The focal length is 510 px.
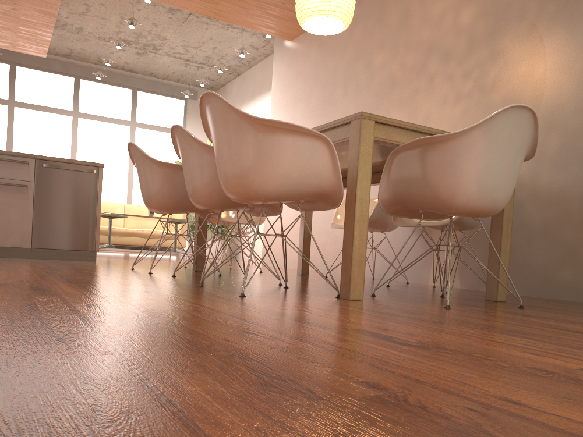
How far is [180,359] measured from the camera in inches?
33.0

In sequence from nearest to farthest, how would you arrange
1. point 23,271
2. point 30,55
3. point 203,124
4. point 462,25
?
point 203,124 → point 23,271 → point 462,25 → point 30,55

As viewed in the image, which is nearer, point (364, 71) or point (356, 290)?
point (356, 290)

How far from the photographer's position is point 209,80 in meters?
10.1

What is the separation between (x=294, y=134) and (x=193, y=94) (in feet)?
26.2

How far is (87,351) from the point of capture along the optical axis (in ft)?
2.81

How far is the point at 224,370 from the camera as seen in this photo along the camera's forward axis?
784 millimetres

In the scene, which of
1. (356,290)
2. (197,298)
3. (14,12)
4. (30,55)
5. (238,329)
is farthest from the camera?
(30,55)

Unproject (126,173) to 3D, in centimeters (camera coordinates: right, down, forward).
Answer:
(-313, -84, 985)

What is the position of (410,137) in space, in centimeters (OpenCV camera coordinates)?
(54, -37, 241)

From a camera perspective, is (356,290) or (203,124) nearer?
(356,290)

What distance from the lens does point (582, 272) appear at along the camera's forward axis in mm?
3080

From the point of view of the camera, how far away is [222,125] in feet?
7.41

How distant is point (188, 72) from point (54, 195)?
229 inches

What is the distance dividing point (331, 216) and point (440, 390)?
15.5 feet

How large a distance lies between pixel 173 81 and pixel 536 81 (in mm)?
8094

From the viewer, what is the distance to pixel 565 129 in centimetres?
330

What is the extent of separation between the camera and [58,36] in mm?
8483

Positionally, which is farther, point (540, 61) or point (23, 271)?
point (540, 61)

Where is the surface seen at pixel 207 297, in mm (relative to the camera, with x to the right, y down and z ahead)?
(-322, 301, 1935)

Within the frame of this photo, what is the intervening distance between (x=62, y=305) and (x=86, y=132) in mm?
8831

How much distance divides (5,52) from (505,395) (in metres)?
10.1

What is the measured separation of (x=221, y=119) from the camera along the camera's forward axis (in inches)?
88.7
